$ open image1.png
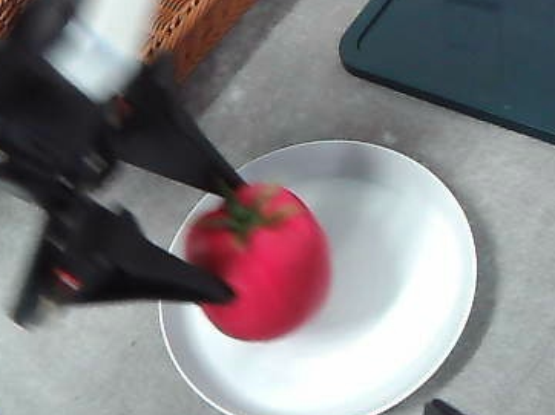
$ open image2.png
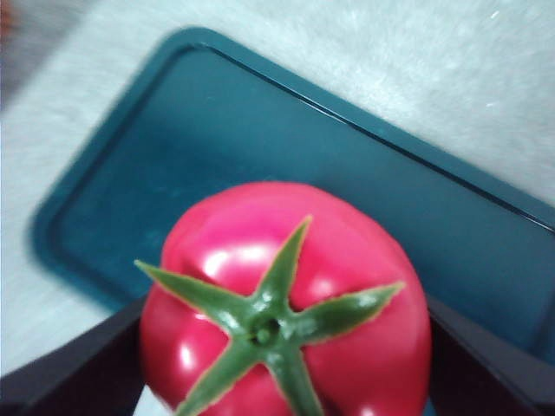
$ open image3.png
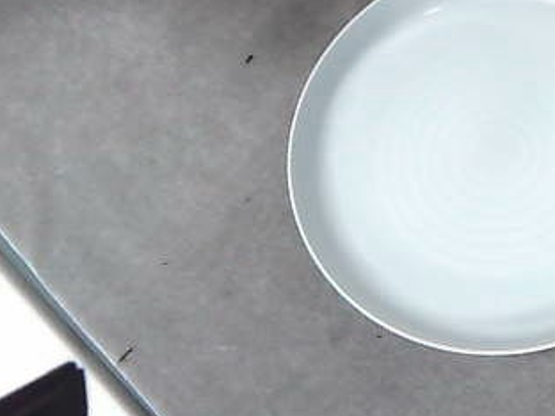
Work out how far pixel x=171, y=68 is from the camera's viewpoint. Approx. 44 centimeters
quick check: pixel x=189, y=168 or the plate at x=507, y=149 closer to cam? The plate at x=507, y=149
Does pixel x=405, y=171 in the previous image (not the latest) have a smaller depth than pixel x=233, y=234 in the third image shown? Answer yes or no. Yes
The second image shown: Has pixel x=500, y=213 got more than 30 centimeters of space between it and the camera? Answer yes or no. No
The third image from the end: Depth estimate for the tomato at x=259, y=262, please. Approx. 32 centimeters
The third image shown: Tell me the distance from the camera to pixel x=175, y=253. Approx. 40 centimeters
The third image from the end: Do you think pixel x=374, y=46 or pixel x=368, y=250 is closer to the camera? Pixel x=368, y=250
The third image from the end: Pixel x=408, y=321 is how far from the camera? Approx. 38 centimeters
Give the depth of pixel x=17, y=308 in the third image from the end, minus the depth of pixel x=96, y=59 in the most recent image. -17 centimeters
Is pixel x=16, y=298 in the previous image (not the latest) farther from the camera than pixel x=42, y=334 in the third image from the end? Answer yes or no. No
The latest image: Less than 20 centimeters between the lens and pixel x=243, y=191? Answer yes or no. No
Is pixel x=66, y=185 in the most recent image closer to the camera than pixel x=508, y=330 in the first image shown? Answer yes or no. No
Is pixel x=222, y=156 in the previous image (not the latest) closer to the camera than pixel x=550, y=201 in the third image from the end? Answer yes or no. Yes
